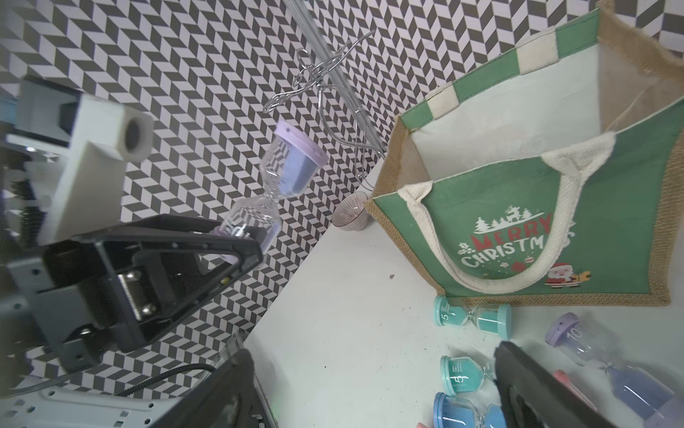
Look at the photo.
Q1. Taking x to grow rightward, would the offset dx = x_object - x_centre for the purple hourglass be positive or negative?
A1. Positive

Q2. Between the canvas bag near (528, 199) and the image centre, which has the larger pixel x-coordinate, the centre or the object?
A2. The object

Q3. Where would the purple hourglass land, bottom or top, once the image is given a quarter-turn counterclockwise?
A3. Top

